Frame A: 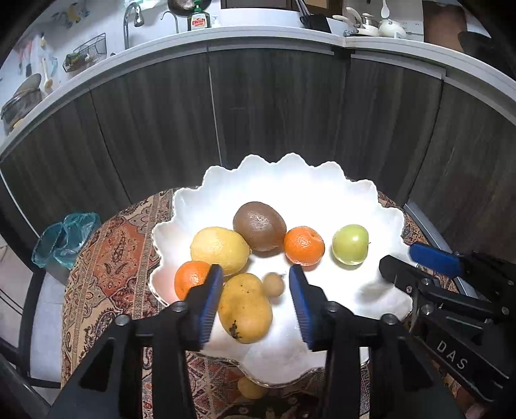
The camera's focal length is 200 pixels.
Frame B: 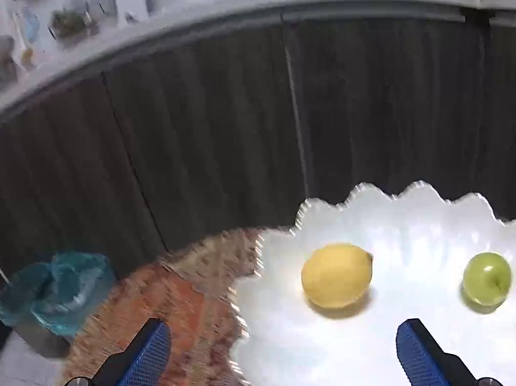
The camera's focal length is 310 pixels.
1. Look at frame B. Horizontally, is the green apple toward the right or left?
right
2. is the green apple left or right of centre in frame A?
right
